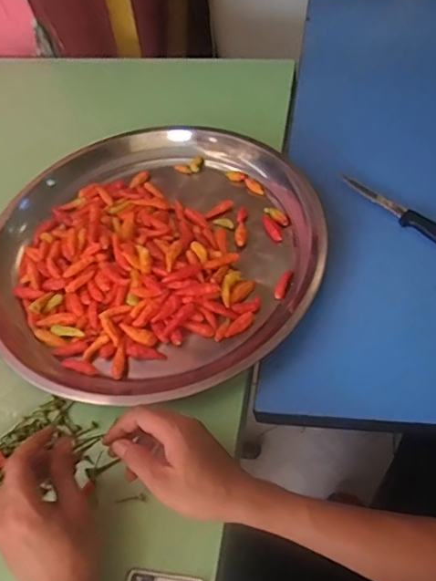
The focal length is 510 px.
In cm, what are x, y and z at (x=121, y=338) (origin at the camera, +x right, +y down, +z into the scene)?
(-10.2, 5.5, 56.7)

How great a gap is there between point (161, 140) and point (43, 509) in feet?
1.38

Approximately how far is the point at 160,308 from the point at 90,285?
89 millimetres

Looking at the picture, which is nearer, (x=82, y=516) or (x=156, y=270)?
(x=82, y=516)

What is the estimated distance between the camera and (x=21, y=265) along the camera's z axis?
2.051ft

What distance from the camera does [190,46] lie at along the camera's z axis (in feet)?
4.45

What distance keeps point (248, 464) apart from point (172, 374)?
2.251 feet

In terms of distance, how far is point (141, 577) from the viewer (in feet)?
1.42

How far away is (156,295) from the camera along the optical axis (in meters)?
0.57

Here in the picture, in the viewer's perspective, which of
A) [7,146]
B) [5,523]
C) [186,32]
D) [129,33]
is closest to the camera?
[5,523]

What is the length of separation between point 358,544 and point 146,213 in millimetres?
446

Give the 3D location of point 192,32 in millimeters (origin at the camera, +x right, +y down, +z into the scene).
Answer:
(-55, -626, 1334)

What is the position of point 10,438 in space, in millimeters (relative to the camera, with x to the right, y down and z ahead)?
(-207, 152, 530)

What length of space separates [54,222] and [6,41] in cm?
41.7

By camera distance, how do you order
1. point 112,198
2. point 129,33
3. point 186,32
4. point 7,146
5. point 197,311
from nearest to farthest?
point 197,311 < point 112,198 < point 7,146 < point 129,33 < point 186,32

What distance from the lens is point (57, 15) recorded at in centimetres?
102.6

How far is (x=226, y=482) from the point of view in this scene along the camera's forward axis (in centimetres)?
41.4

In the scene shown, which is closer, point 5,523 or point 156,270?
point 5,523

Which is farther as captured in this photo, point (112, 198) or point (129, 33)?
point (129, 33)

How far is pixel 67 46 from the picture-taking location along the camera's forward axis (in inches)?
41.79

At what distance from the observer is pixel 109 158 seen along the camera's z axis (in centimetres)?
62.9

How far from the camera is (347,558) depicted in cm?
39.6

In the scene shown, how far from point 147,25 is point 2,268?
0.96 meters
